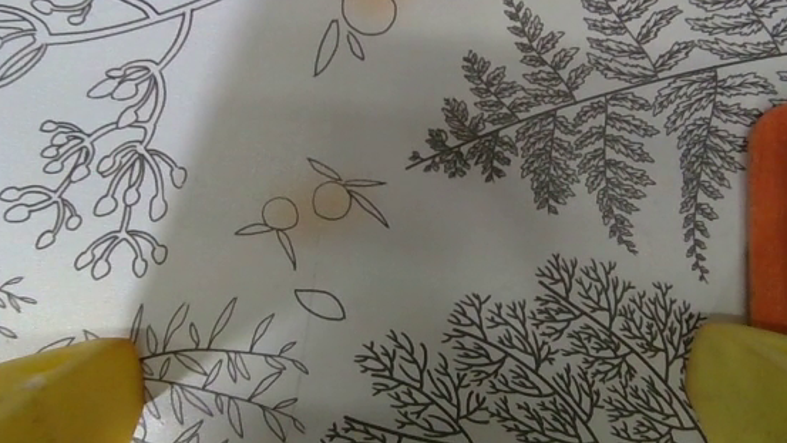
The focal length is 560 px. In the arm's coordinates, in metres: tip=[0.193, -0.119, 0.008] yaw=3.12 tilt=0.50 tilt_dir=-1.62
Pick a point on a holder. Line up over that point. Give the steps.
Holder: at (774, 224)
Going straight down, the gripper lands at: (415, 355)
Gap right in the picture ≈ 0.060 m
Gap up in the picture ≈ 0.021 m
Picture right, in the arm's axes = (cos(yaw), sin(yaw)) = (cos(3.12), sin(3.12)) = (-1.000, 0.022)
Picture up, in the arm's axes = (-sin(yaw), cos(yaw)) = (-0.022, -1.000)
Move = gap right × picture right + gap up × picture up = 0.060 × (-1.000, 0.022) + 0.021 × (-0.022, -1.000) = (-0.060, -0.020) m
Goal = tip + move = (0.193, -0.119) + (-0.060, -0.020) = (0.133, -0.139) m
Distance to move = √((-0.060)² + (-0.020)²) = 0.063 m
Lined up before moving (within 0.02 m)? 0.063 ≥ 0.02, so no
